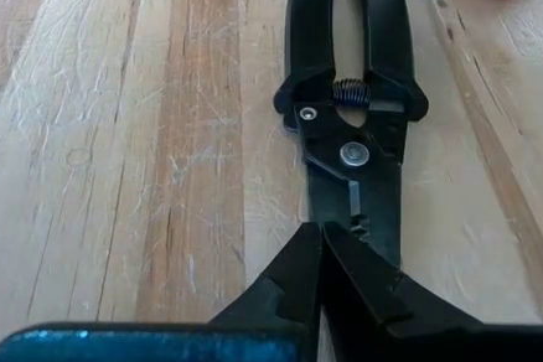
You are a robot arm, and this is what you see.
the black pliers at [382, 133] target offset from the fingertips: Right 2 cm, up 2 cm, forward 4 cm
